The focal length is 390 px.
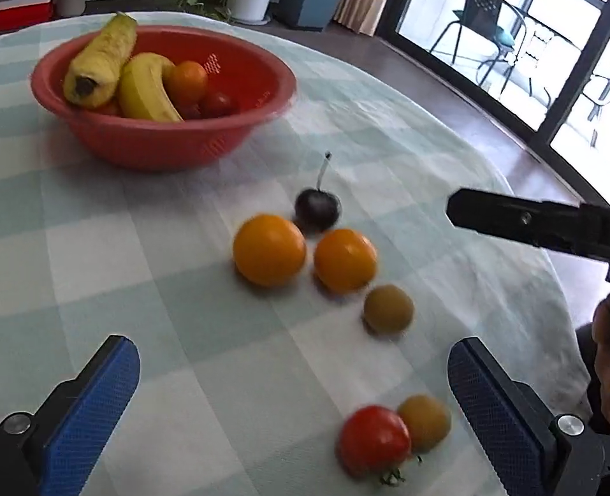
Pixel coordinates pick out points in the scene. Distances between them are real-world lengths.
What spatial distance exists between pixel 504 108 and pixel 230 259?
7.668ft

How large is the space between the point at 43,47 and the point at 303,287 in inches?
16.52

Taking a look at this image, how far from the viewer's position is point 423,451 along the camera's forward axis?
17.1cm

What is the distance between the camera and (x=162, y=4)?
1.77m

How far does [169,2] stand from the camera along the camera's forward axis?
5.922 ft

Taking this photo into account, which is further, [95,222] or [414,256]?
[414,256]

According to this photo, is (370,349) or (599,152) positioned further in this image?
(599,152)

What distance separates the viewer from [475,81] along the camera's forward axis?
7.660 feet

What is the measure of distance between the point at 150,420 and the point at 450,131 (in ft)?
1.47

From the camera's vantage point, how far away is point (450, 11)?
2.45 metres

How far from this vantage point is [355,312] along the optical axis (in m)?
0.23

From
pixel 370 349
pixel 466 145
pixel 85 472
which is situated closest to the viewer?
pixel 85 472

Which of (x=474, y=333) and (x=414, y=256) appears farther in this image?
(x=414, y=256)

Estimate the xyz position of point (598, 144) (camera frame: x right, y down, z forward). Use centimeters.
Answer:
(218.4, -73.1, 224.6)

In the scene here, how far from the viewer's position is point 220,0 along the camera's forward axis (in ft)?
5.94

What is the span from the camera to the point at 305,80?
0.43m

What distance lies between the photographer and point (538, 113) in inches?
88.54

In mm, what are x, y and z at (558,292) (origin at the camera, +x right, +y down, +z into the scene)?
(224, 41, 294)

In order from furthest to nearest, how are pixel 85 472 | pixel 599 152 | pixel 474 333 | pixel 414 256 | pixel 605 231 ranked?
1. pixel 599 152
2. pixel 414 256
3. pixel 474 333
4. pixel 605 231
5. pixel 85 472

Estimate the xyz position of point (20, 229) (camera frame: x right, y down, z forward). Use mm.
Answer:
(-171, -9, 192)

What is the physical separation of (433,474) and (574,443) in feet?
0.42

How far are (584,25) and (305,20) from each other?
2.40 m

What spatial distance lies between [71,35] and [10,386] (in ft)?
1.46
